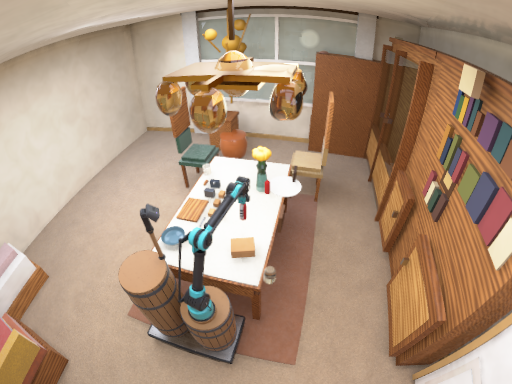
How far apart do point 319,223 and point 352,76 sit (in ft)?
8.136

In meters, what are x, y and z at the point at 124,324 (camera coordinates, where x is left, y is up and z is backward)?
(1.362, -1.372, -2.119)

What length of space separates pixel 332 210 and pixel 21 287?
4345 millimetres

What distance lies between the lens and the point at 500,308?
0.919m

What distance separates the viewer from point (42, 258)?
8.735 feet

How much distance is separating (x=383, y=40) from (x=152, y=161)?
478.3cm

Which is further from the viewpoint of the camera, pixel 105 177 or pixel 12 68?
pixel 105 177

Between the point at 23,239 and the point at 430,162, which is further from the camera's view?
the point at 23,239

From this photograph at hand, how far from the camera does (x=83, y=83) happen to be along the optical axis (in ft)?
11.471

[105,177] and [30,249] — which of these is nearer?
[30,249]

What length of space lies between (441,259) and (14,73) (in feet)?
17.559

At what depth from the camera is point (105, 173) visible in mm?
4308

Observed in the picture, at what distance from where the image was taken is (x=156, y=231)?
316.6 cm

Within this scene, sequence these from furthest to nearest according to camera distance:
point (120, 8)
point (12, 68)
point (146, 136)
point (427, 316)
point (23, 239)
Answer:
point (146, 136)
point (23, 239)
point (12, 68)
point (120, 8)
point (427, 316)

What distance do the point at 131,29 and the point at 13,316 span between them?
5.587 metres

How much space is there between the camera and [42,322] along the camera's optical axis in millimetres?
1936

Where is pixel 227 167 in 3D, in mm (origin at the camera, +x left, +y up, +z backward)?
(340, 293, -2992)

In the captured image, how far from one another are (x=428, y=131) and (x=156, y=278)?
266.2 cm

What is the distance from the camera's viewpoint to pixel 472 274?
1.104 meters

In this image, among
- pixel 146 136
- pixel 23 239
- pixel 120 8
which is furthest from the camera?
pixel 146 136

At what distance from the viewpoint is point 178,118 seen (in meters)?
3.294

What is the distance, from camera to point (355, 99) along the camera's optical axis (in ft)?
12.777

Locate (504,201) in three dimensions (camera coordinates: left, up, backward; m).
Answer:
(-1.352, -0.052, -0.897)
